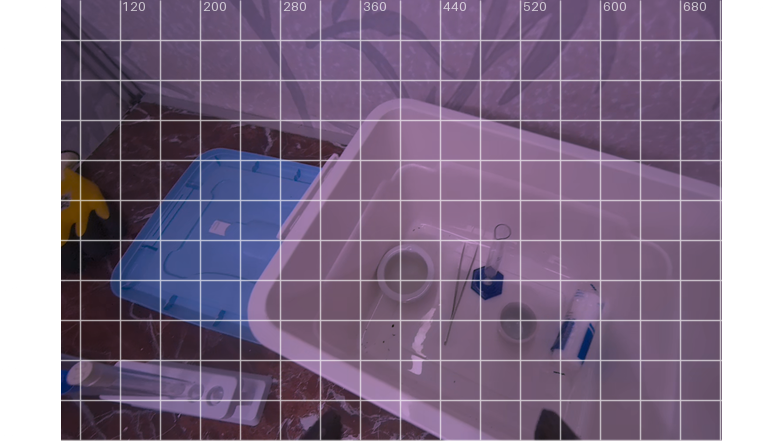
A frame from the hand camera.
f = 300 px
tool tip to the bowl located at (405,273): 298mm.
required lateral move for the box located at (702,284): Right.
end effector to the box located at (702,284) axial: 138mm.
